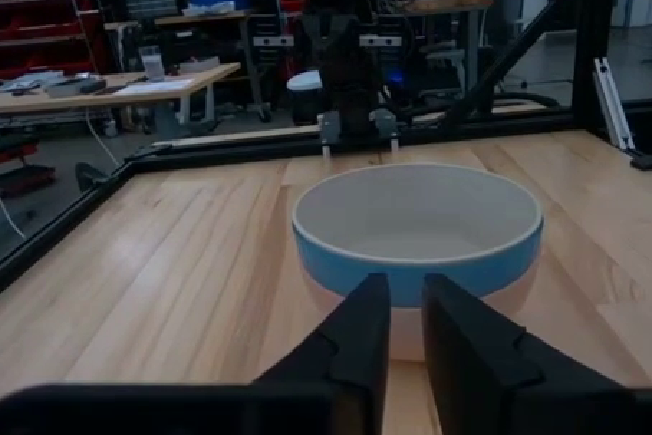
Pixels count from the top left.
(1) Report the distance the salmon-orange bowl at <407, 221> lies ahead of the fingertips along the gripper's heading.
Solution: 0.276m
